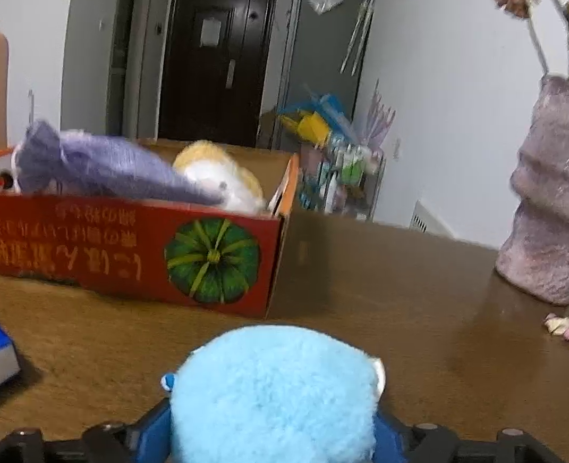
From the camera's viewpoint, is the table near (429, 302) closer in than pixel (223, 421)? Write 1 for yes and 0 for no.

0

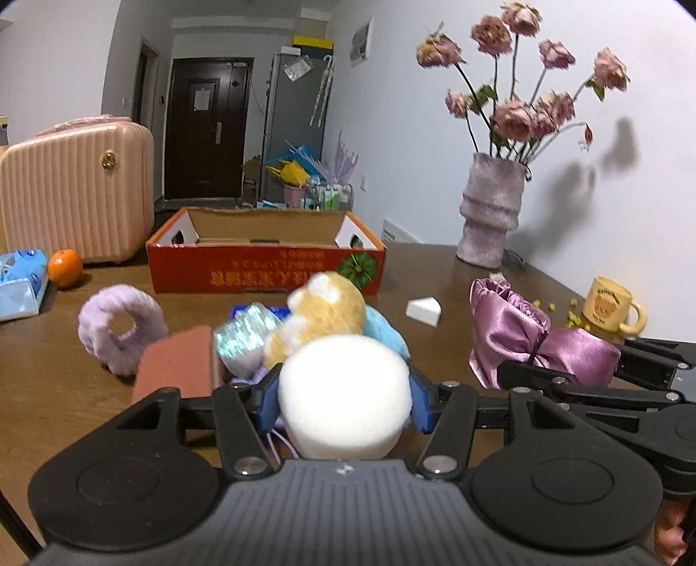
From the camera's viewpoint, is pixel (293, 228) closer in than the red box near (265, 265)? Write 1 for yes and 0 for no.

0

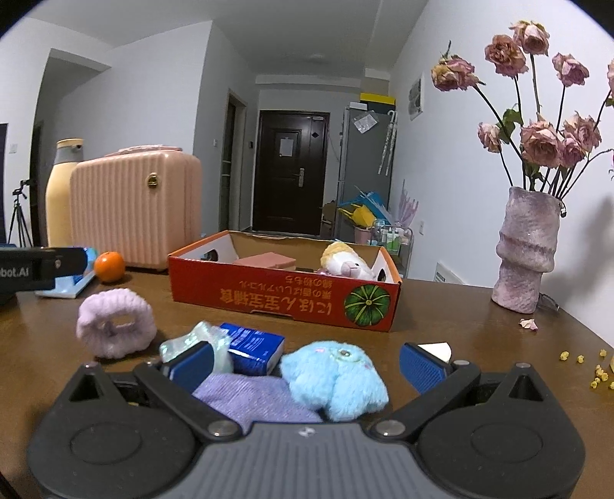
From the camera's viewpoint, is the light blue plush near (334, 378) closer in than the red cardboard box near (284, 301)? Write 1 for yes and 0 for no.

1

